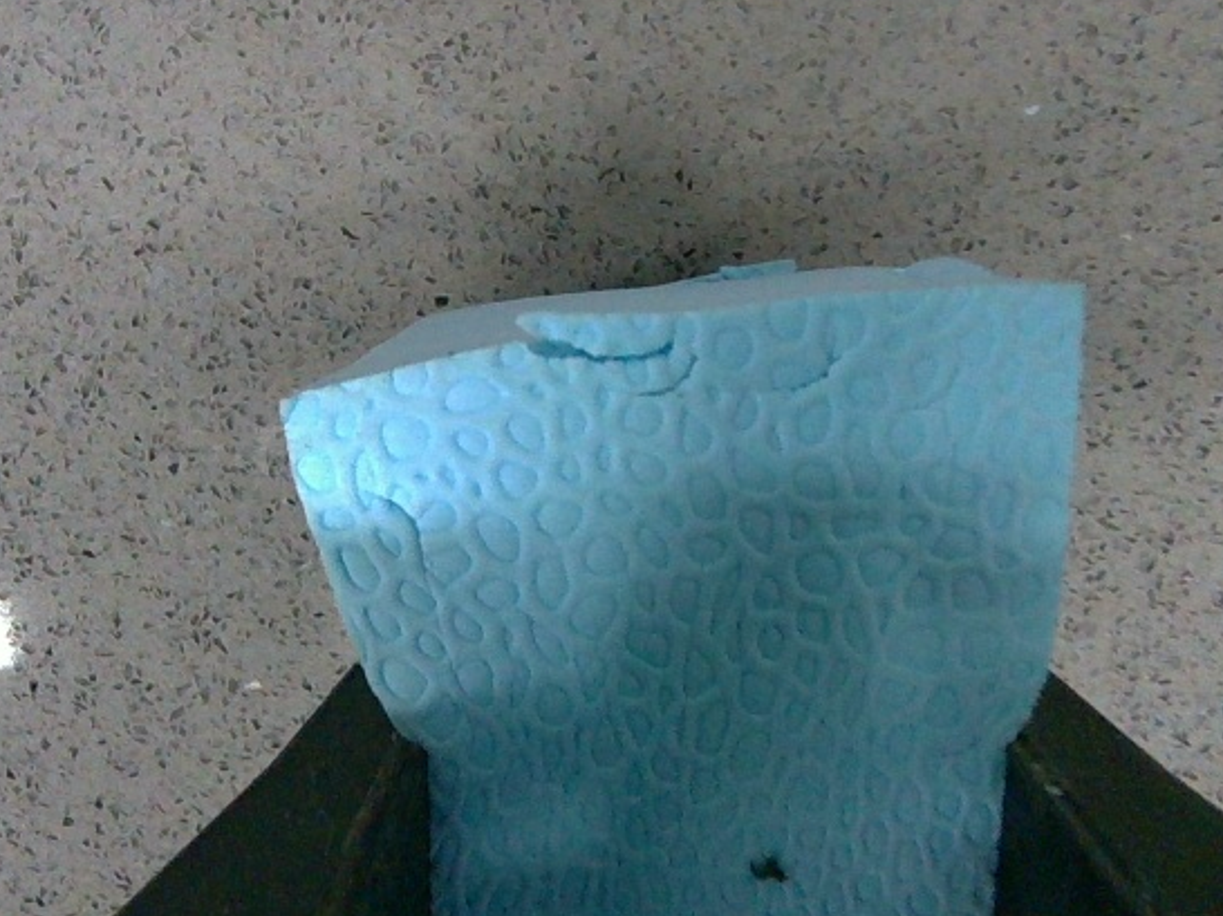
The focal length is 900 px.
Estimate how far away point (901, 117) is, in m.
0.194
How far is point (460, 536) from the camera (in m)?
0.068
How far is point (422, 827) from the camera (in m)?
0.070
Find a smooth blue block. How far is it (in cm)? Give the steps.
Pixel: (695, 556)
Edge pixels: (337, 599), (1056, 599)
Size in the image = 1056 - 337 = 719 px
Actual size ≈ 5.6 cm
Distance from the camera = focal length × actual size / size in the image = 900 × 5.6 / 719 = 7.0 cm
